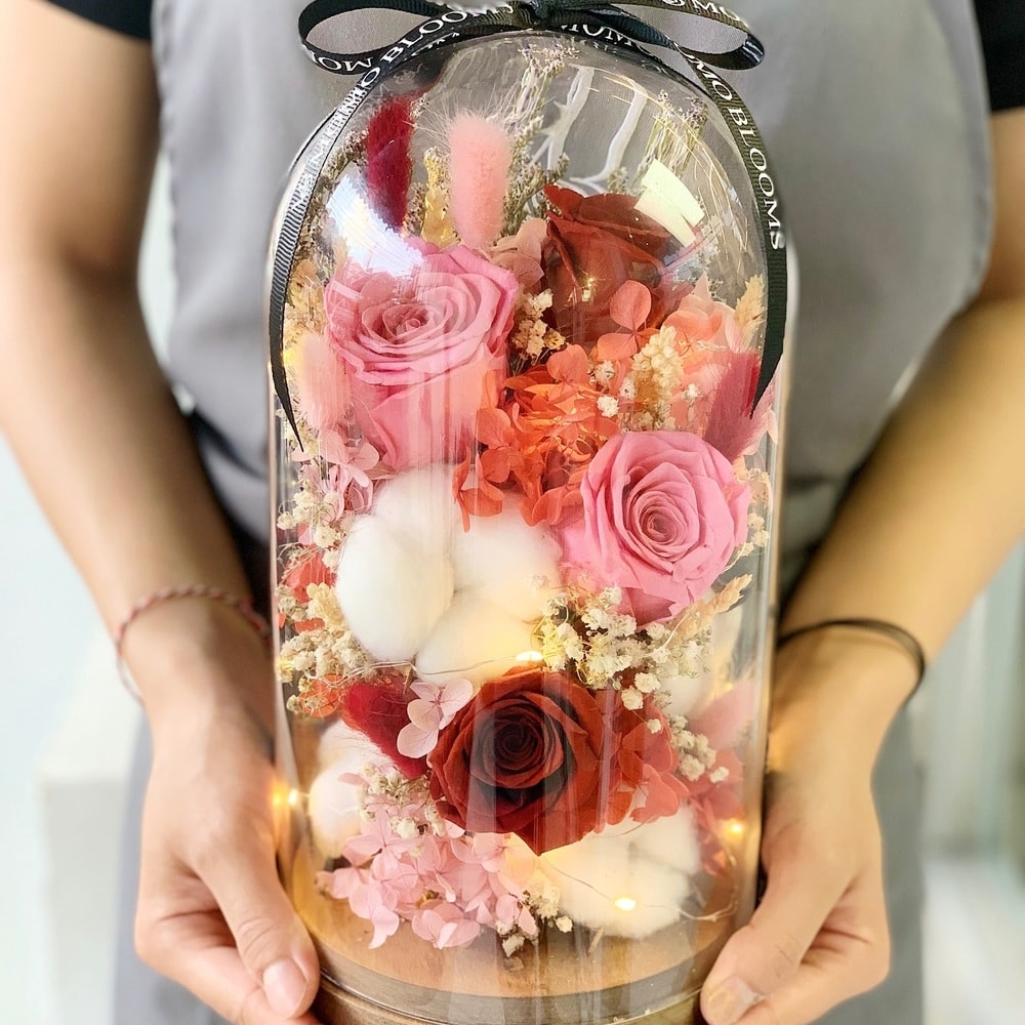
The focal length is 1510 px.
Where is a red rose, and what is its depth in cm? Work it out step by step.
Position in the image: (523, 761)
Opposite edges: (463, 826), (586, 689)
Span in pixels = √((586 - 463)² + (826 - 689)²) = 184 px
Actual span ≈ 5.9 cm
Distance from the camera = focal length × actual span / span in pixels = 1510 × 5.9 / 184 = 48.4 cm
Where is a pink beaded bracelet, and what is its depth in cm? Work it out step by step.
Position in the image: (175, 593)
Opposite edges: (114, 639), (251, 600)
Span in pixels = √((251 - 114)² + (639 - 600)²) = 142 px
Actual span ≈ 6.4 cm
Distance from the camera = focal length × actual span / span in pixels = 1510 × 6.4 / 142 = 68.1 cm
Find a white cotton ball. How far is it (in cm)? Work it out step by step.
Position in the image: (390, 590)
Opposite edges: (365, 516), (412, 656)
Span in pixels = √((412 - 365)² + (656 - 516)²) = 148 px
Actual span ≈ 4.8 cm
Distance from the camera = focal length × actual span / span in pixels = 1510 × 4.8 / 148 = 49.0 cm
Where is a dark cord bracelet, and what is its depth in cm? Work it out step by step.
Position in the image: (871, 627)
Opposite edges: (781, 633), (924, 649)
Span in pixels = √((924 - 781)² + (649 - 633)²) = 144 px
Actual span ≈ 6.5 cm
Distance from the camera = focal length × actual span / span in pixels = 1510 × 6.5 / 144 = 68.2 cm
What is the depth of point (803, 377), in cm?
68.4
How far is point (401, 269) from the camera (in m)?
0.491
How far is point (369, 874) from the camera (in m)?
0.525
